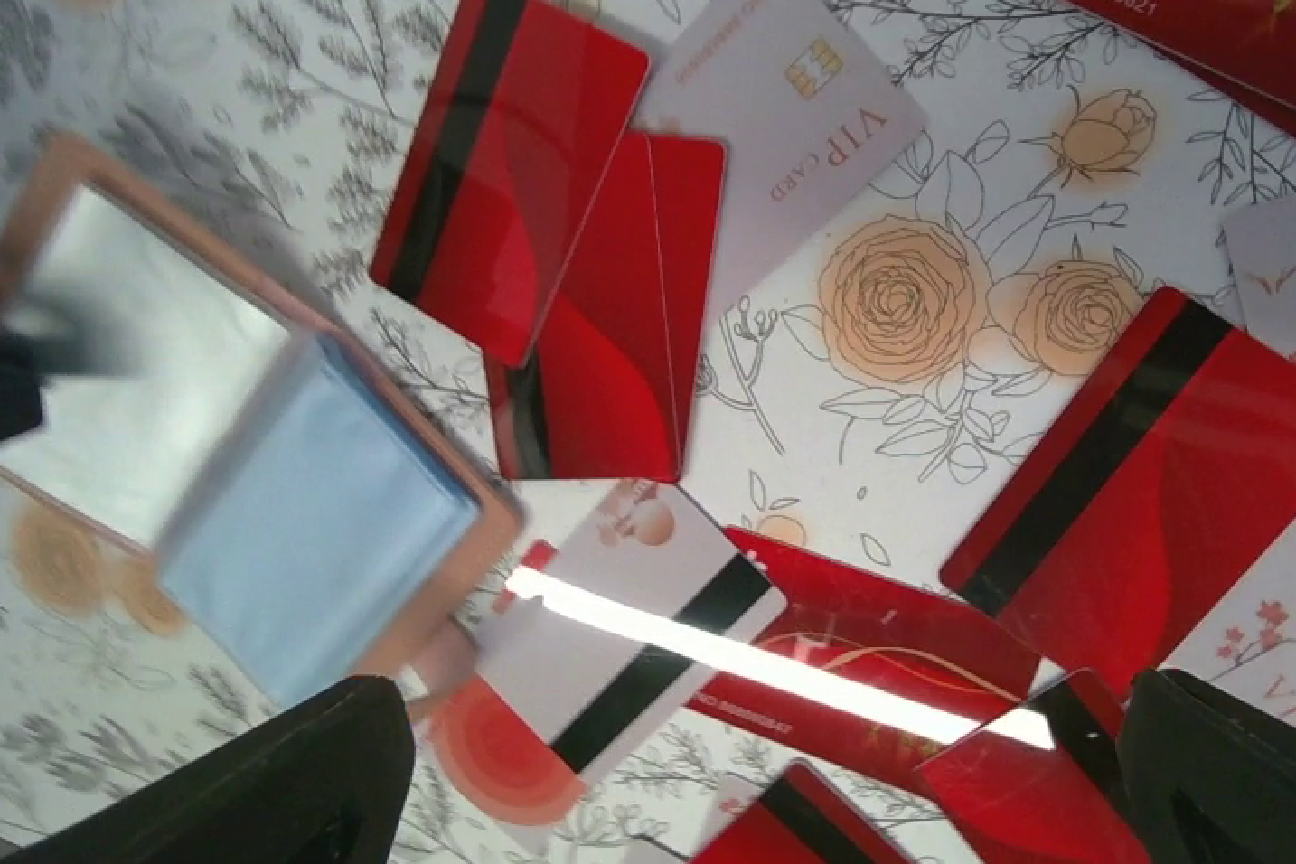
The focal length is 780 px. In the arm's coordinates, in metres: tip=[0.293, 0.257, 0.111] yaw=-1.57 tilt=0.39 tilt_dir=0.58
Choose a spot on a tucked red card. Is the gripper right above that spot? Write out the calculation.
Tucked red card: at (873, 631)
Where the gripper would land: (868, 528)
Error right in the image ≈ 0.002 m
Error up in the image ≈ -0.027 m
Image right, in the arm's axes = (cos(yaw), sin(yaw)) = (cos(-1.57), sin(-1.57)) = (0.001, -1.000)
Image up, in the arm's axes = (-sin(yaw), cos(yaw)) = (1.000, 0.001)
Move = error right × image right + error up × image up = 0.002 × (0.001, -1.000) + (-0.027) × (1.000, 0.001) = (-0.027, -0.002) m
Goal = tip + move = (0.293, 0.257) + (-0.027, -0.002) = (0.266, 0.255) m
Distance to move = √((-0.027)² + (-0.002)²) = 0.027 m
Lined up (within 0.02 m)? 0.027 ≥ 0.02, so no
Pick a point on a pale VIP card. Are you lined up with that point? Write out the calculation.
Pale VIP card: at (772, 82)
Where the gripper would land: (868, 528)
Error right in the image ≈ -0.021 m
Error up in the image ≈ 0.107 m
Image right, in the arm's axes = (cos(yaw), sin(yaw)) = (cos(-1.57), sin(-1.57)) = (0.001, -1.000)
Image up, in the arm's axes = (-sin(yaw), cos(yaw)) = (1.000, 0.001)
Move = error right × image right + error up × image up = -0.021 × (0.001, -1.000) + 0.107 × (1.000, 0.001) = (0.107, 0.021) m
Goal = tip + move = (0.293, 0.257) + (0.107, 0.021) = (0.400, 0.278) m
Distance to move = √(0.107² + 0.021²) = 0.109 m
Lined up (within 0.02 m)? 0.109 ≥ 0.02, so no
